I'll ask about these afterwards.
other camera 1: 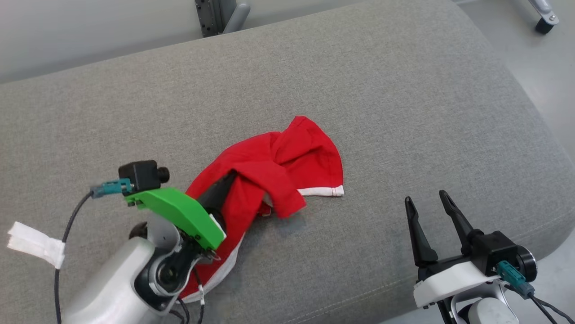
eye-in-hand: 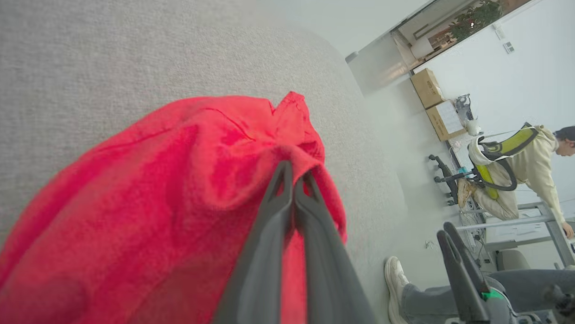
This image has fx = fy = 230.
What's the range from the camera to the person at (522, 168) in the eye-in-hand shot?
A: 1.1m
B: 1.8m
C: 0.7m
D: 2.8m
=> B
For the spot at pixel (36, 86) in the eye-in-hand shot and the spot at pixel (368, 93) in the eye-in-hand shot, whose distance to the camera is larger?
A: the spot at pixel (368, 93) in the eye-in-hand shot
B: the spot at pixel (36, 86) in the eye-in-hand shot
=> A
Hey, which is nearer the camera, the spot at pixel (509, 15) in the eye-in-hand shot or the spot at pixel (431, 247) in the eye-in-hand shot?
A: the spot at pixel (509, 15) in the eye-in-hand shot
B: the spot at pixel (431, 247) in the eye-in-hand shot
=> B
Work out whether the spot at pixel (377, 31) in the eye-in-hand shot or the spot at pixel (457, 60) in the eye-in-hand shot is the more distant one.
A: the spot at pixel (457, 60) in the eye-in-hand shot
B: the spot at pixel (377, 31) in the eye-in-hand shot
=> A
